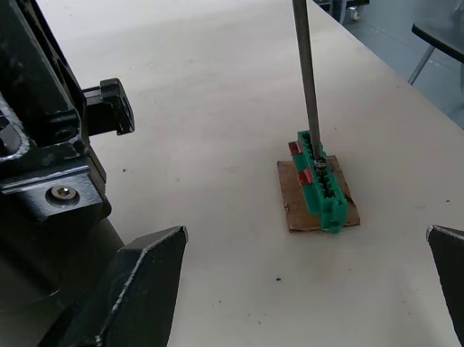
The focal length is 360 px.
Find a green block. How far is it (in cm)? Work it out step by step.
Position in the image: (326, 198)
Edge pixels: (302, 189), (334, 175)
Apparent span = √((334 − 302)² + (189 − 175)²) = 35 px
Physical span ≈ 1.3 cm
Distance = focal length × physical span / apparent span = 360 × 1.3 / 35 = 13.4 cm
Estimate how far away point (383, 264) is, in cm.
12.5
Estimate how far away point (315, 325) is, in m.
0.112
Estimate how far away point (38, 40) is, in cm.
6.7
